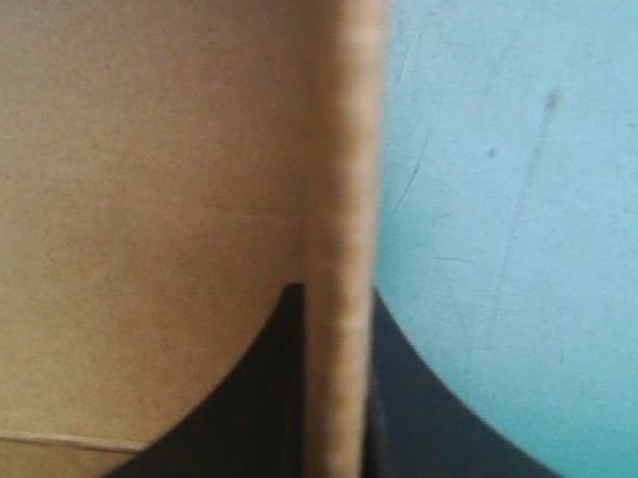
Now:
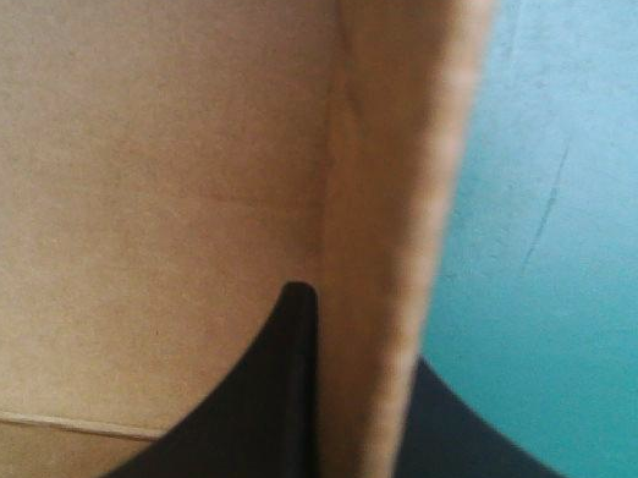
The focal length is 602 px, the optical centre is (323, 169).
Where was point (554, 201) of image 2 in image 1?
[418, 171]
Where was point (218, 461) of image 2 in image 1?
on the gripper
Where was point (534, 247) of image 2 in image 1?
[404, 199]
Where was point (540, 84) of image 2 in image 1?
[415, 100]
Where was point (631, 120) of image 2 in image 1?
[465, 128]
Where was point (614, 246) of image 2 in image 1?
[452, 204]
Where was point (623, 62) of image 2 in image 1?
[462, 94]
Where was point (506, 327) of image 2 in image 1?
[383, 250]
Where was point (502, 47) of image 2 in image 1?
[395, 76]
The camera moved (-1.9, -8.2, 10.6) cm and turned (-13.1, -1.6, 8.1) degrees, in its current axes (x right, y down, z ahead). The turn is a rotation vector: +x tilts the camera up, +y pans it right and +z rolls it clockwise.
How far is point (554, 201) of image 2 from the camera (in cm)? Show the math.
Same point in image 1: (418, 171)
Lens distortion: small
Corrected for the turn = (418, 171) rotated by (13.1, 1.6, -8.1) degrees = (428, 16)
Parallax in y = 16 - 201 = -185 px
Pixels from centre = 16 - 169 = -153 px
Depth = (focal length * move down - pixels from centre * move ahead) / parallax = (602 * (-8.2) - (-153) * 10.6) / (-185) = (-4936.4 - (-1621.8)) / (-185) = -3314.6 / (-185) = 17.9 cm
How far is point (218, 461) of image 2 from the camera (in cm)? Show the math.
Same point in image 1: it moves with the camera, so can't triangulate
Depth ≈ 6.4 cm
